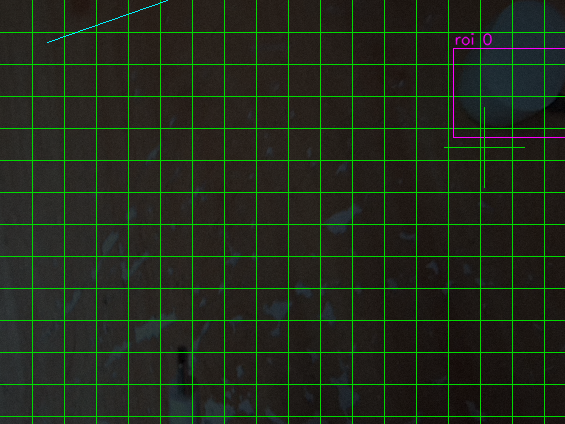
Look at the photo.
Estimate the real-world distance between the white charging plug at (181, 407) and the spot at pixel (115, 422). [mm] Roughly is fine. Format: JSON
{"result_mm": 113}
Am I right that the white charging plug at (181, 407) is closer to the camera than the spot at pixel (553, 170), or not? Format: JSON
{"result": true}
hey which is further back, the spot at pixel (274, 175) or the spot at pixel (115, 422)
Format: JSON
{"result": "spot at pixel (274, 175)"}
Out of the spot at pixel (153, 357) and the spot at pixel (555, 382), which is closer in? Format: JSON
{"result": "spot at pixel (153, 357)"}
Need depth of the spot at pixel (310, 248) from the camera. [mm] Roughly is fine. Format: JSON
{"result_mm": 217}
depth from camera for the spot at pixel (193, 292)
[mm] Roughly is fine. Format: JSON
{"result_mm": 197}
